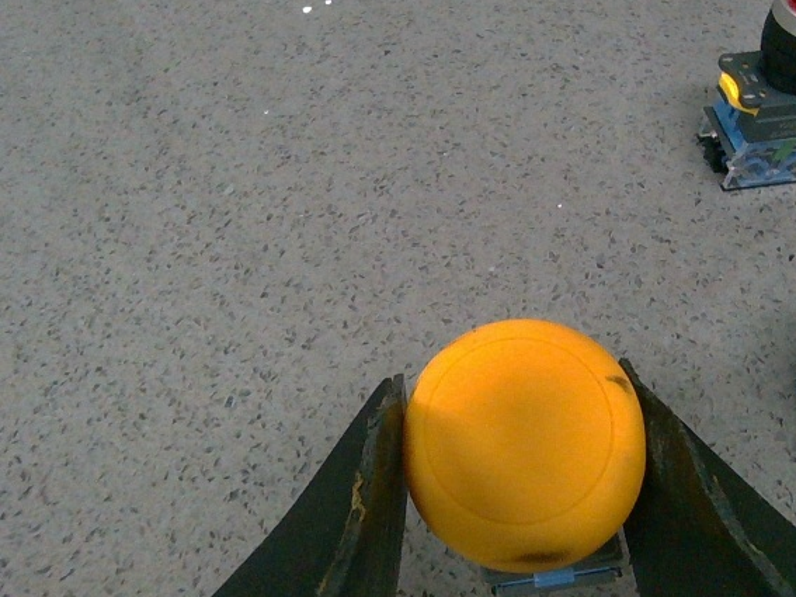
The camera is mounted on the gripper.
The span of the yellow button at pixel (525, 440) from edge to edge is 3.5 cm.
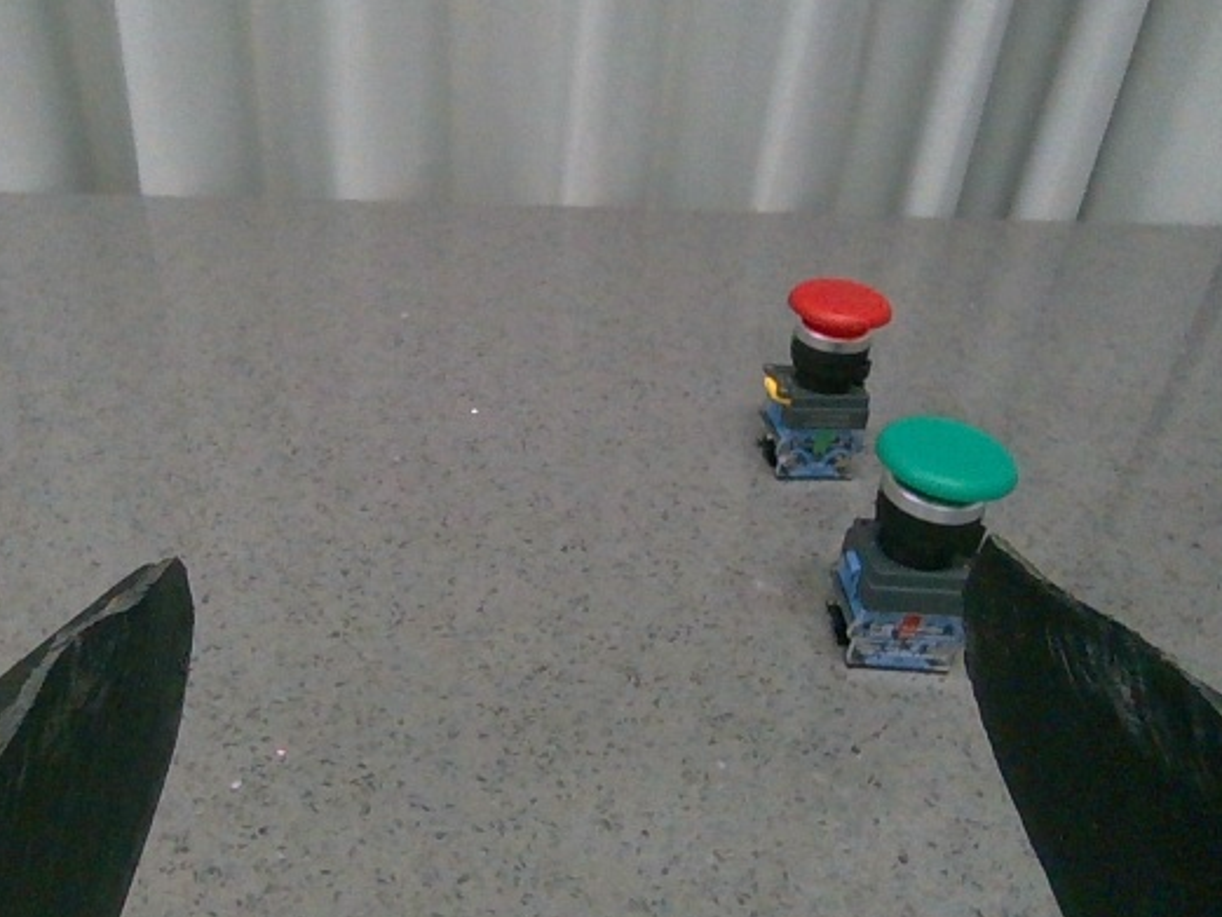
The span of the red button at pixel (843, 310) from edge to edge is 3.6 cm.
